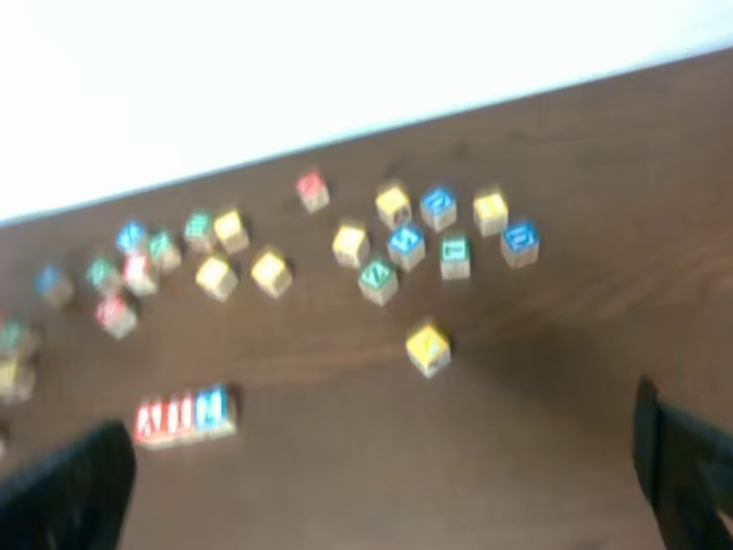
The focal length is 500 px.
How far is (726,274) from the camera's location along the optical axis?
0.477 meters

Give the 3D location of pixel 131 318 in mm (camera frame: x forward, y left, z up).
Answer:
(578, 271, -51)

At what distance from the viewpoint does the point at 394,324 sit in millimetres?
519

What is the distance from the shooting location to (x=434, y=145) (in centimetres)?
66.1

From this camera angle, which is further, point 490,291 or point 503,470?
point 490,291

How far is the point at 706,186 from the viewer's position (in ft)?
1.767

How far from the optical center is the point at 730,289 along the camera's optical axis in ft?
1.533

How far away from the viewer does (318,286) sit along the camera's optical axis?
0.568 metres

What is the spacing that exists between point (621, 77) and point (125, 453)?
755 mm

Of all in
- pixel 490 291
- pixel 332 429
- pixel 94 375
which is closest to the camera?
pixel 332 429

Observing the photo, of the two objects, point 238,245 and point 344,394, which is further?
point 238,245

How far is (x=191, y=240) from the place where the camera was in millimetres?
623

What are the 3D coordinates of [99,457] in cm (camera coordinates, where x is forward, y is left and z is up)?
(8.3, 4.5, -3.0)

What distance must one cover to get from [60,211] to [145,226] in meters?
0.164

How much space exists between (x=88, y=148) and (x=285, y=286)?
350mm

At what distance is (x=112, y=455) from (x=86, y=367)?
0.557 metres

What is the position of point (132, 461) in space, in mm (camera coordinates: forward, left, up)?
(94, 44, -35)

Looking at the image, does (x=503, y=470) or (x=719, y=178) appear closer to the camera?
(x=503, y=470)

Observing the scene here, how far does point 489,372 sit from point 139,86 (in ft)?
1.734

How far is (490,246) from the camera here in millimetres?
551

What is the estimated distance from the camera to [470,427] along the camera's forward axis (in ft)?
1.458

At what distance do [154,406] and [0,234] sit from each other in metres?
0.458

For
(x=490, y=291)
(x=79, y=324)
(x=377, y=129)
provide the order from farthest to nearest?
(x=377, y=129) → (x=79, y=324) → (x=490, y=291)
